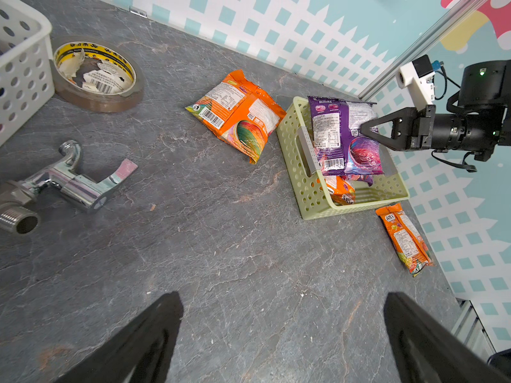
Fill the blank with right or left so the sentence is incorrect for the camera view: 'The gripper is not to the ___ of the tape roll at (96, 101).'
right
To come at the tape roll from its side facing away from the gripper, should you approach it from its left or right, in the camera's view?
left
